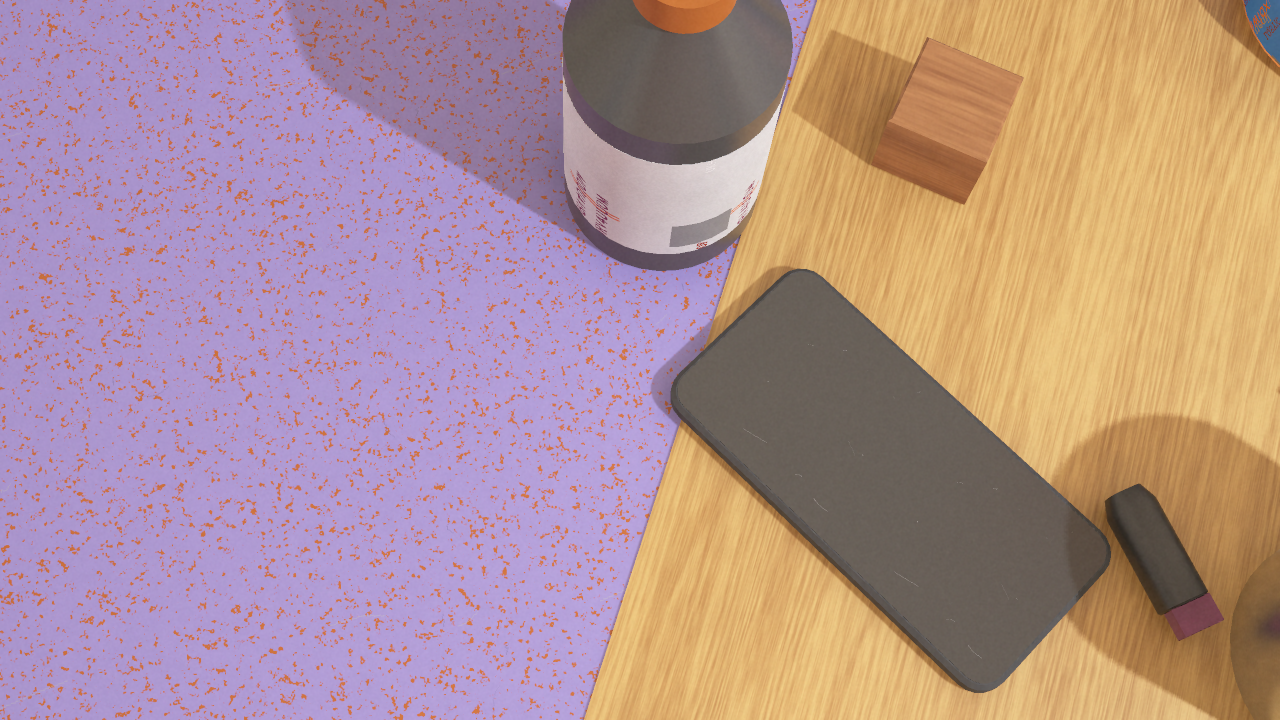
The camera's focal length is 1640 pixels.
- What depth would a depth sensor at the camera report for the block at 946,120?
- 541 millimetres
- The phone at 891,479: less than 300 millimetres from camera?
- nope
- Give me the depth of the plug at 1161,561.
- 515 millimetres
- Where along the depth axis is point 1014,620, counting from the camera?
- 514 millimetres
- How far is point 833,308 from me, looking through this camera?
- 546 millimetres
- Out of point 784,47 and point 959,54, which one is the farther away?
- point 959,54
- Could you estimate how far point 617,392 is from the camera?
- 543 millimetres
